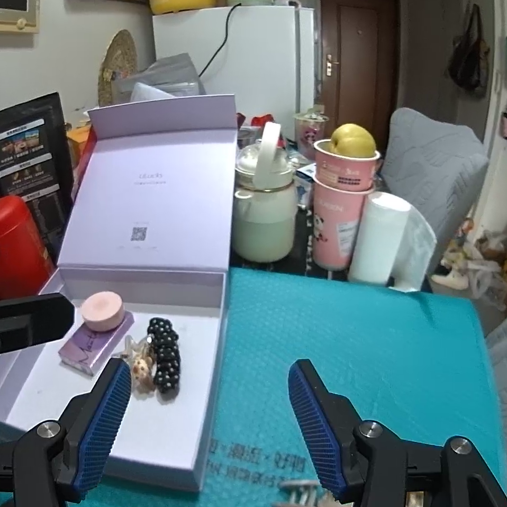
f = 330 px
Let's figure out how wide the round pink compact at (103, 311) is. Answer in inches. 2
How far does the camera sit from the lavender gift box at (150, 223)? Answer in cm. 39
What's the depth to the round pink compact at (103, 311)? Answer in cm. 35
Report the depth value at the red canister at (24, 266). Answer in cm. 37
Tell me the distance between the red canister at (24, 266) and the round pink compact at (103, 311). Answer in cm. 13
